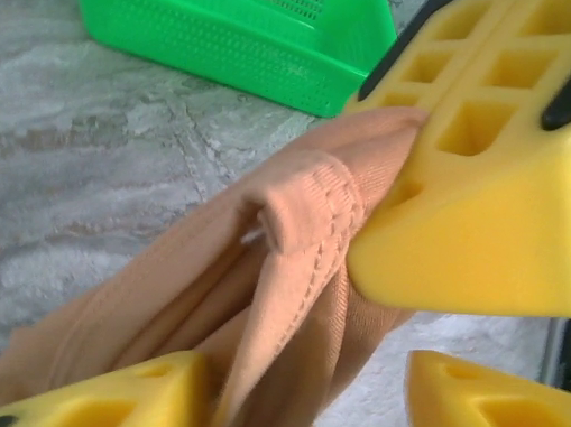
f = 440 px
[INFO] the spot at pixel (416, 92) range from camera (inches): 3
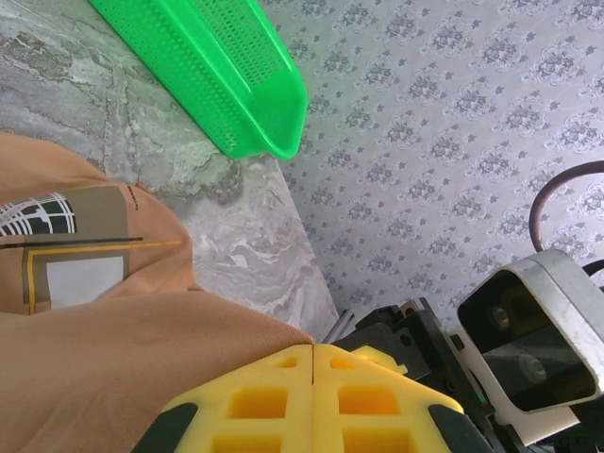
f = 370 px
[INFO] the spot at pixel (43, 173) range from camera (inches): 12
